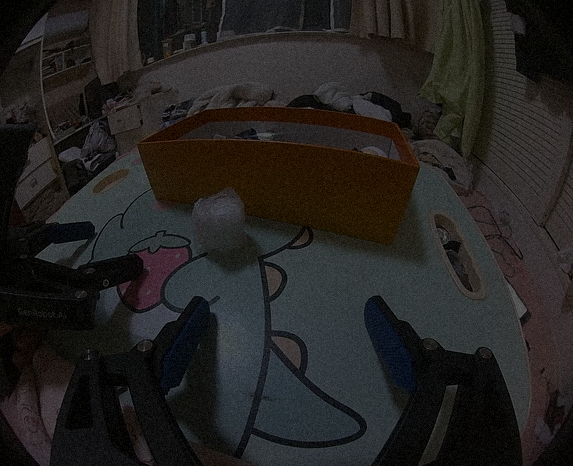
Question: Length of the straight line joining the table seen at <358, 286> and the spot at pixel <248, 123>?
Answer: 22.9 centimeters.

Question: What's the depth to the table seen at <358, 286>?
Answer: 12.1 centimeters.

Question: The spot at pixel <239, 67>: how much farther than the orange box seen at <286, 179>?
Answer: 94.0 centimeters.

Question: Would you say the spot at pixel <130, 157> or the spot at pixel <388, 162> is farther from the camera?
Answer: The spot at pixel <130, 157>.

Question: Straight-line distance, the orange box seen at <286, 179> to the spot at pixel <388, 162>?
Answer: 6.5 centimeters.

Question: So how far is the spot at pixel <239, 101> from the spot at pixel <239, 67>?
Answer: 30.3 centimeters.

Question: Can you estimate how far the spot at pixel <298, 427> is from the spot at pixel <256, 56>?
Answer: 157.1 centimeters.

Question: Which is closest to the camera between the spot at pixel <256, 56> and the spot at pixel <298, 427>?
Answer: The spot at pixel <298, 427>.

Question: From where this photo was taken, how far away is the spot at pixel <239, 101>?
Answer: 109.2 centimeters.

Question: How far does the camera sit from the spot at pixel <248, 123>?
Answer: 24.3 centimeters.

